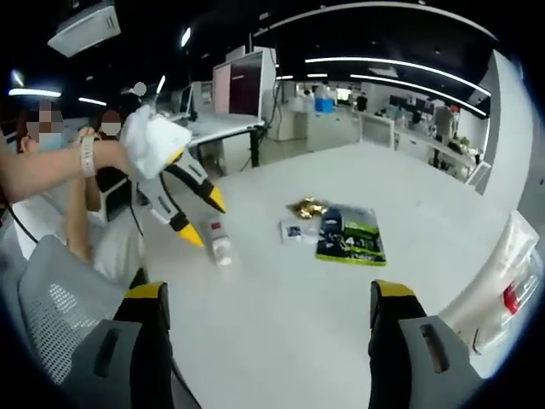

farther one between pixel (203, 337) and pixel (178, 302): pixel (178, 302)
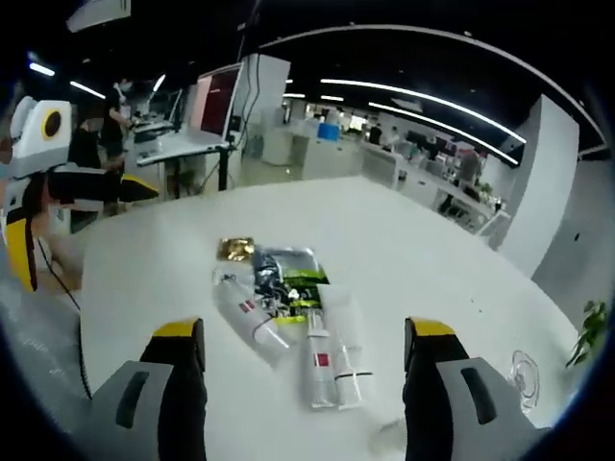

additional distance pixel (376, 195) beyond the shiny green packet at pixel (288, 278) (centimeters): 50.8
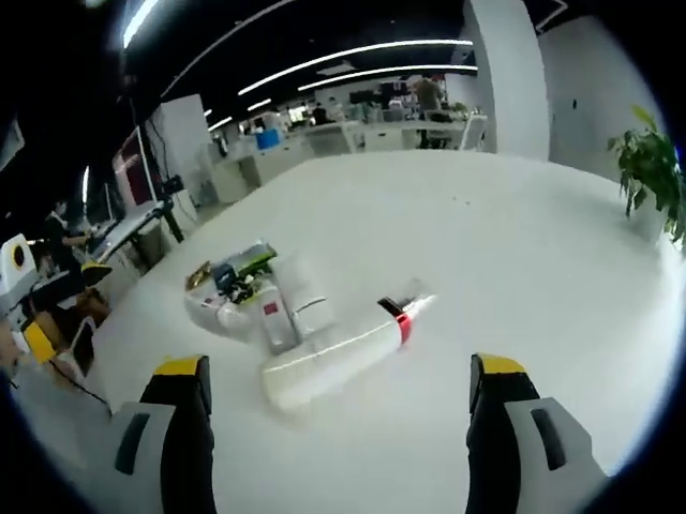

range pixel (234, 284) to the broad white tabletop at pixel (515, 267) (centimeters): 40.2
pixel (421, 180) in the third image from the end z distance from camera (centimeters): 50.3
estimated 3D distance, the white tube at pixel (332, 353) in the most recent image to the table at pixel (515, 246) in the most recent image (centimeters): 29.4
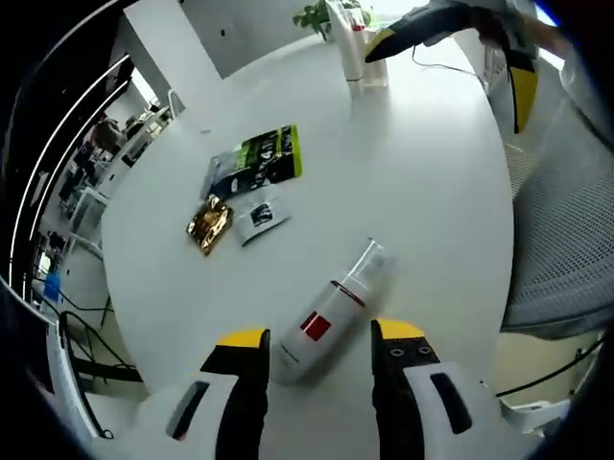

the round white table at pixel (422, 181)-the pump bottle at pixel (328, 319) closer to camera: pump bottle
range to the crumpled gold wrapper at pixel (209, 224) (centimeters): 22.7
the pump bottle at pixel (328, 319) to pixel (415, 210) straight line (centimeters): 12.1
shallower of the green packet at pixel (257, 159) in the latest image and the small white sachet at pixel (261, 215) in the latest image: small white sachet
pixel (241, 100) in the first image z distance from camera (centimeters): 54.0
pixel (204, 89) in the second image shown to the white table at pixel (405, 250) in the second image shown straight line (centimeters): 82.8
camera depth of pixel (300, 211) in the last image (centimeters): 20.2
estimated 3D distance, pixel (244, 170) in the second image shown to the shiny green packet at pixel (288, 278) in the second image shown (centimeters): 313.0
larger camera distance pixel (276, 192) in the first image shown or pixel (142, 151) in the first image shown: pixel (276, 192) in the first image shown
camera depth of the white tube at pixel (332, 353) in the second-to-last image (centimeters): 16.2
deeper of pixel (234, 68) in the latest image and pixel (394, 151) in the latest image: pixel (234, 68) in the latest image
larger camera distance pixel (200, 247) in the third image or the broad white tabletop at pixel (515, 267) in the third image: pixel (200, 247) in the third image
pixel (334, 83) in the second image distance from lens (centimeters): 410.7
